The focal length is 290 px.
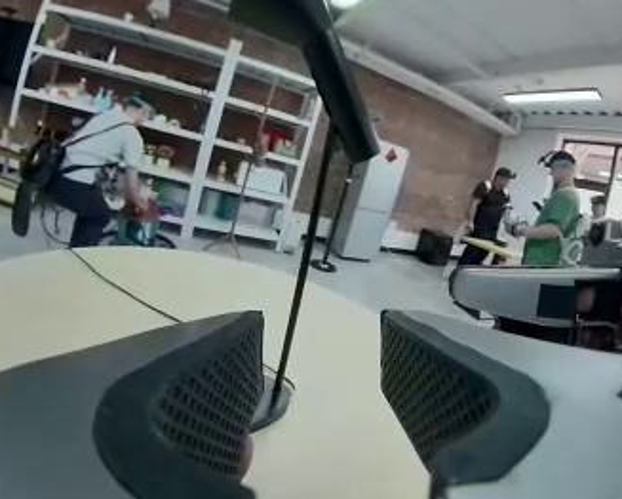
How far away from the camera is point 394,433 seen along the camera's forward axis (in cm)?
43.0

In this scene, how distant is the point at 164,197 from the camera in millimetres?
2931

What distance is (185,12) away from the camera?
2373 millimetres

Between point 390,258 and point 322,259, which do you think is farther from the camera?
point 390,258

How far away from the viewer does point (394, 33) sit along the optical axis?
2.68m

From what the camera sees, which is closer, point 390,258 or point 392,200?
point 392,200

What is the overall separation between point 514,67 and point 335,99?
11.748 feet

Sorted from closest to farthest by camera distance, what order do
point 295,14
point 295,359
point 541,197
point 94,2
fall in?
1. point 295,14
2. point 295,359
3. point 94,2
4. point 541,197

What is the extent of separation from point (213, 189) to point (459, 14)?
309.5cm

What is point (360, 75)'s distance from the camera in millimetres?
3269

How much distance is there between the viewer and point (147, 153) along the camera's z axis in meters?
2.58

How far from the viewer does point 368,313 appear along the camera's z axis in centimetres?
79.8

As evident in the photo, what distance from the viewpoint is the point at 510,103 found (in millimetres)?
3470

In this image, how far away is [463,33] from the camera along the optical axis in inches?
87.47

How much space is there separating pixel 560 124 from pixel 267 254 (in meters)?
4.62

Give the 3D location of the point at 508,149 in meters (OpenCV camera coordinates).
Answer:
(3.493, -1.597, 4.181)

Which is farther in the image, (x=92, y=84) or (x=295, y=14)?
(x=92, y=84)

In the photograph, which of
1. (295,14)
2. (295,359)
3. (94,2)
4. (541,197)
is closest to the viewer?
(295,14)

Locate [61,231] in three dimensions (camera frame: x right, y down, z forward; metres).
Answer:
(-2.042, -0.041, 1.964)

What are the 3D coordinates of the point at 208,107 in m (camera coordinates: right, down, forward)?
(-1.055, -1.382, 2.536)

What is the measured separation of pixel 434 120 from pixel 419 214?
1490 millimetres

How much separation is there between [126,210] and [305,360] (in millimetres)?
2013

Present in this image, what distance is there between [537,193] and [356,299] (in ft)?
11.82
